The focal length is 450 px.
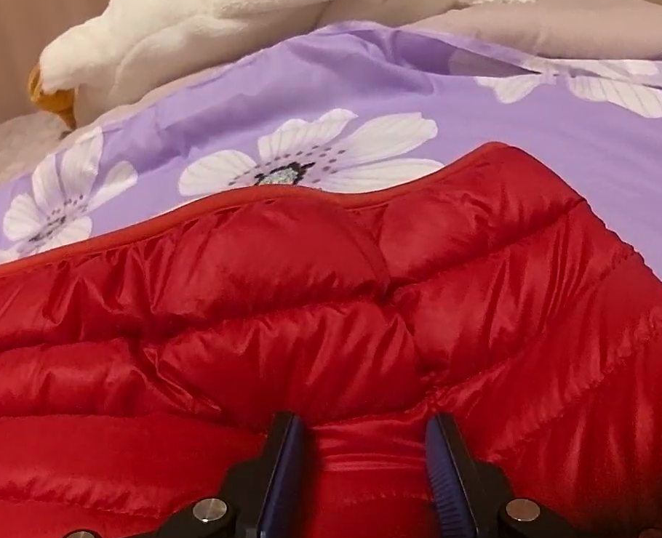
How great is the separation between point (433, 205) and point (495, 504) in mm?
91

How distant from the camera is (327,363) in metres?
0.11

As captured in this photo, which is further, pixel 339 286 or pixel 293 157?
pixel 293 157

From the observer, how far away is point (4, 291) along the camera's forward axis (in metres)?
0.13

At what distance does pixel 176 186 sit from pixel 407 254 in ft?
0.96

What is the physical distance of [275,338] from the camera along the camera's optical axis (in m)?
0.12

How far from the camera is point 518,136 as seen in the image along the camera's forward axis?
266mm

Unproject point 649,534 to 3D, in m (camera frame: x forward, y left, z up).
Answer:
(0.058, -0.060, -0.049)

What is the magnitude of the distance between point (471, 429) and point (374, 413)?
0.088ft

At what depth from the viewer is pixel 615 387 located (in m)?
0.09

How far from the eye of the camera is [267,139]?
0.38m

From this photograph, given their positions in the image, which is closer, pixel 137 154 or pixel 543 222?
pixel 543 222

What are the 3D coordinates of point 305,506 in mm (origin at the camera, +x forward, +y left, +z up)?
(97, 7, -57)

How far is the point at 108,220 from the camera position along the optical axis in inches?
14.26

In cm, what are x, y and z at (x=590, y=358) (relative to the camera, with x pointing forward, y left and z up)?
(10.0, -6.7, -2.2)

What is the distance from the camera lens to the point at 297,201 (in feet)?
0.46

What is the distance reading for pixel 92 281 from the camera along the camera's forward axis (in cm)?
12.7

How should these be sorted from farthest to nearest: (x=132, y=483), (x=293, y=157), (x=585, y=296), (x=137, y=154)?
1. (x=137, y=154)
2. (x=293, y=157)
3. (x=585, y=296)
4. (x=132, y=483)

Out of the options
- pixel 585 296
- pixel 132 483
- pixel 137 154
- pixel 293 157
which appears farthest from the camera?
pixel 137 154

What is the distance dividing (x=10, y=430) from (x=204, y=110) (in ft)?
1.18

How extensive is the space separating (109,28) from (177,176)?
0.27 m

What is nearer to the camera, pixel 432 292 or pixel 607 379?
pixel 607 379

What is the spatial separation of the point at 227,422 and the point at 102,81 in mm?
544
